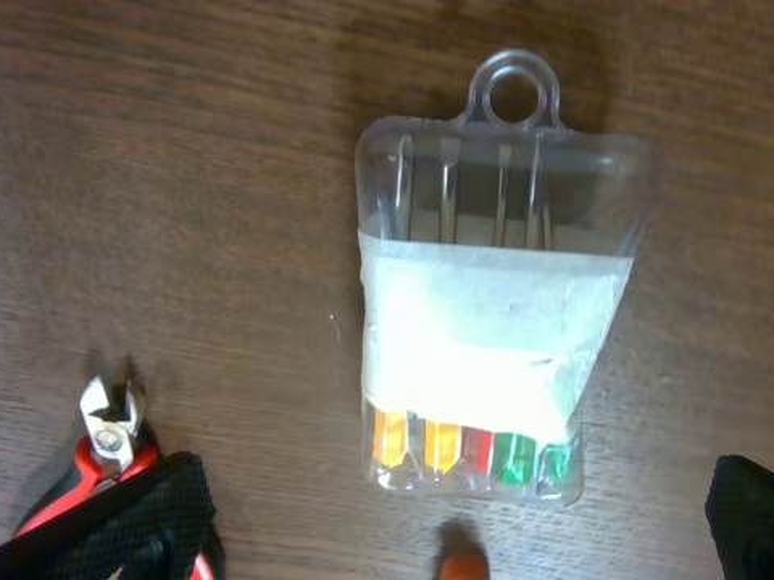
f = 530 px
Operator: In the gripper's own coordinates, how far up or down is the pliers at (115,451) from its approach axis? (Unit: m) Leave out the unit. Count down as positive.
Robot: 0.05
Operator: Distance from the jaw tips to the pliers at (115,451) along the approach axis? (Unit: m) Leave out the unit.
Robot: 0.06
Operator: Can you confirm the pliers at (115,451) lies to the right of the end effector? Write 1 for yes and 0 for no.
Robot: 0
